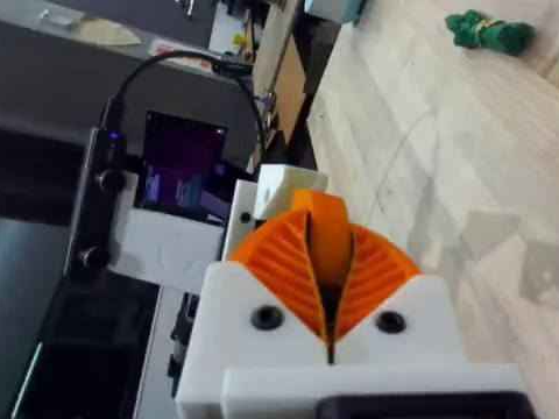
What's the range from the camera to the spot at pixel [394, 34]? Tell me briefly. Roughly 22.7 inches.
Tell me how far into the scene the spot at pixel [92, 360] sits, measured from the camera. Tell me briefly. 152.6 inches.
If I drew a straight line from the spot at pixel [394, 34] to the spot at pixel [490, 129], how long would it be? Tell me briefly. ~11.5 inches
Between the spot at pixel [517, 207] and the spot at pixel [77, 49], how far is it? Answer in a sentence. My estimate is 128.2 inches.
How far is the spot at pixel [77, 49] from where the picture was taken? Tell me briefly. Roughly 117.0 inches.
